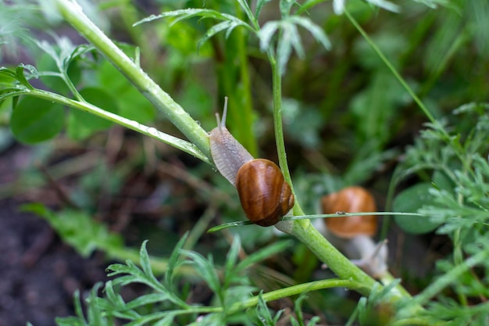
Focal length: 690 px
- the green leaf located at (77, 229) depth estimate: 52.9 centimeters
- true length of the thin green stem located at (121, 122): 9.5 centimeters
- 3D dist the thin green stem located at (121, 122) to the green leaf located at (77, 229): 21.8 centimeters
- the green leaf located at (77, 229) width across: 2.7 centimeters
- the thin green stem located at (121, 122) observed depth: 33.4 centimeters
